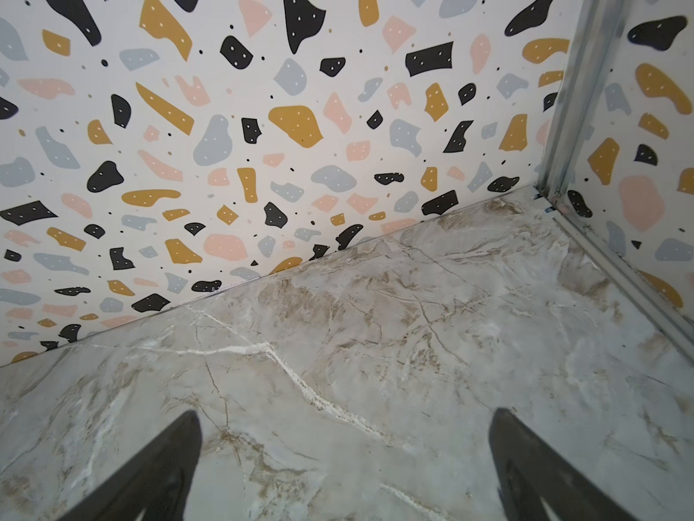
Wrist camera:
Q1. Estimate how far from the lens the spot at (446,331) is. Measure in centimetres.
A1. about 33.4 centimetres

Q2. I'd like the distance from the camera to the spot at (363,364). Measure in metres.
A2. about 0.337 metres

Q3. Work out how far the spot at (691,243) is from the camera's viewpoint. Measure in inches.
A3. about 11.8 inches

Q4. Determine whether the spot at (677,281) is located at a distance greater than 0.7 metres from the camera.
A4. no

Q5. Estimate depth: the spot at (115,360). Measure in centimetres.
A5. about 43.4 centimetres

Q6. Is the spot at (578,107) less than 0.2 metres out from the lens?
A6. no

